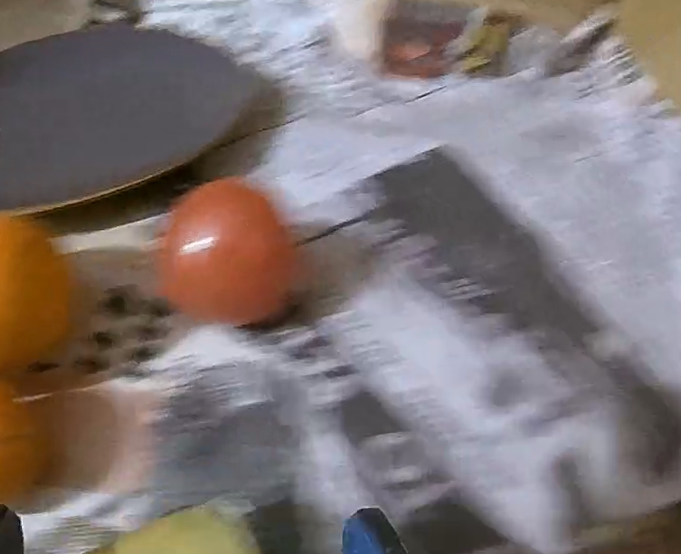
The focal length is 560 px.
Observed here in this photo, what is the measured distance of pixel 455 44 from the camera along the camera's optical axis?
37.2cm

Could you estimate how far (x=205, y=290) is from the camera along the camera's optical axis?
163mm

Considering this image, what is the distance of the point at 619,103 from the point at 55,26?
37.7 cm

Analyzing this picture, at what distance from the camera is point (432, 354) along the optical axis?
0.183 m

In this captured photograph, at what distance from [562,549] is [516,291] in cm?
10.3

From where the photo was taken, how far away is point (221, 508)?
5.29 inches

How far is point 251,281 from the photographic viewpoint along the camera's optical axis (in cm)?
16.4

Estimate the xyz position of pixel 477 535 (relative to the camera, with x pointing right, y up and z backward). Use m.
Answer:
(0.039, -0.065, -0.134)

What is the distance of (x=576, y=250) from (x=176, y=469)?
0.191 m

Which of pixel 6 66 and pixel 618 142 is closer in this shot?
pixel 6 66

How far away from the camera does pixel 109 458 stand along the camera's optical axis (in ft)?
0.460

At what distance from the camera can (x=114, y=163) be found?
229 mm

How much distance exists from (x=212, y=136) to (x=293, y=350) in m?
0.105

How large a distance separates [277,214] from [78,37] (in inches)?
9.38

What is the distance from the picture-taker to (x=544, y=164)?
0.934ft

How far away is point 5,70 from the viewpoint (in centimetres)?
28.5

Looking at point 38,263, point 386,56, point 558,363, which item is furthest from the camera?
point 386,56

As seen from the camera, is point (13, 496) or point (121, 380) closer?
point (13, 496)

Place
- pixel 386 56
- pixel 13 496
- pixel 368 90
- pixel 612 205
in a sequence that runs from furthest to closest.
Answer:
pixel 386 56 > pixel 368 90 > pixel 612 205 > pixel 13 496

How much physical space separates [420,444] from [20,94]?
282mm

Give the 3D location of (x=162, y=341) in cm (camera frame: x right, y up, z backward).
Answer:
(-5.8, -2.1, -17.4)

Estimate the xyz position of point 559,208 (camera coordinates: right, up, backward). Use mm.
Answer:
(107, 36, -255)
